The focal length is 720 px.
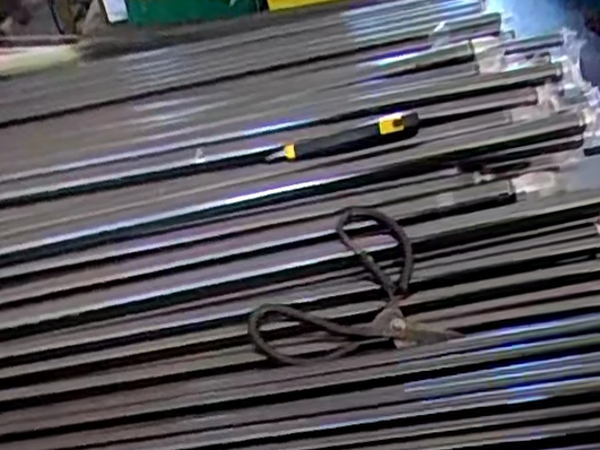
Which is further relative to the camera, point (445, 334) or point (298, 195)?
point (298, 195)

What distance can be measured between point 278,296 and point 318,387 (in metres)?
0.117

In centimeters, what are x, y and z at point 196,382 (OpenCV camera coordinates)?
(-8.1, 12.2, 56.1)

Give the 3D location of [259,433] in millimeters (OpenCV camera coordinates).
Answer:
(-28, 142, 490)

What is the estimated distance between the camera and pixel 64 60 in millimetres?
1169

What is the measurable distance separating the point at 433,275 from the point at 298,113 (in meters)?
0.242

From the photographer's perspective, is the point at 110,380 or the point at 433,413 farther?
the point at 110,380

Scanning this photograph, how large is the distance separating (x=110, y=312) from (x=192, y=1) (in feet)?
2.460

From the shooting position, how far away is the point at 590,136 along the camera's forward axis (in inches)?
29.73

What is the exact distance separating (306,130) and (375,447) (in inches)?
14.42

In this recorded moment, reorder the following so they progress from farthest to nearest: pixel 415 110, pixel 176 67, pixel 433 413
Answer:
pixel 176 67 → pixel 415 110 → pixel 433 413

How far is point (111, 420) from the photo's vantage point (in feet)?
1.723

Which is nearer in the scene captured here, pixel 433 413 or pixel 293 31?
pixel 433 413

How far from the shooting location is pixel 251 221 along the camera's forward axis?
2.234 ft

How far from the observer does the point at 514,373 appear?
19.91 inches

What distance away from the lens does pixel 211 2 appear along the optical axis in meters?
1.250

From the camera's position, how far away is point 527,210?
0.666 meters

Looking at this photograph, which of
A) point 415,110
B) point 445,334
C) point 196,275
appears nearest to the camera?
point 445,334

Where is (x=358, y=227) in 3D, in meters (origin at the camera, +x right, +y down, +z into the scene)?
(0.054, 0.003, 0.658)

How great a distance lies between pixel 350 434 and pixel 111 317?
251 mm

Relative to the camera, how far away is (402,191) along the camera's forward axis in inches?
27.27

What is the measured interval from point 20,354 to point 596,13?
2485mm

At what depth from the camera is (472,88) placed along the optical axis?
772 millimetres
